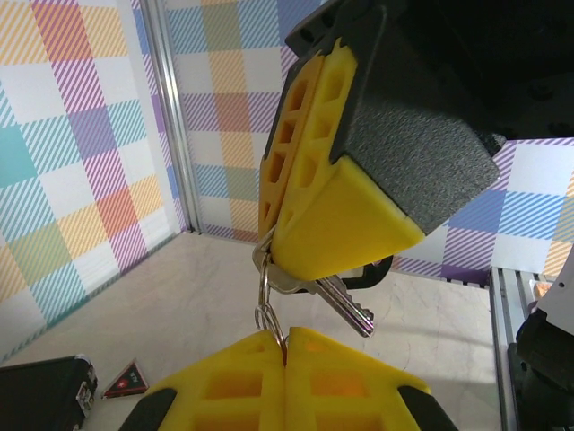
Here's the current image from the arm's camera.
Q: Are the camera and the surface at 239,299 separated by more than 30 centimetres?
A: Yes
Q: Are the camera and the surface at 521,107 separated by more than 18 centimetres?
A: No
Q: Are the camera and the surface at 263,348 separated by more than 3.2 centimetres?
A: Yes
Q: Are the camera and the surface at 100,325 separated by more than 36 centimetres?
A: Yes
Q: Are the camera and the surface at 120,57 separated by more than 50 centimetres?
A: Yes
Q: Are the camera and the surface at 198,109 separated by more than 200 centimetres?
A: No
